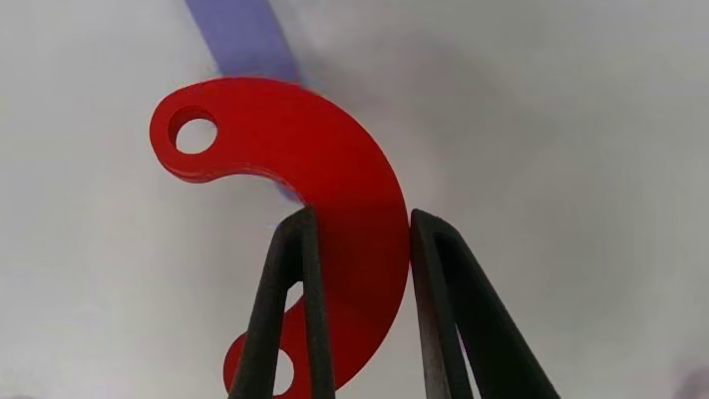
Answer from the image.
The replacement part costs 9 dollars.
### Compare the red C-shaped curve at <327, 204> with the point at <637, 147>: which one is closer to the camera?
the red C-shaped curve at <327, 204>

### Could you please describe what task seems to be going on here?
A gripper seems to be grasping or positioning itself around a curved piece.

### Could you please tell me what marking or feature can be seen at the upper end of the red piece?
There is a round hole through its upper end.

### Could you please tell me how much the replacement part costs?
9 dollars

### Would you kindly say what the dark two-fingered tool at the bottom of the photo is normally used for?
It is normally used for gripping and picking up objects.

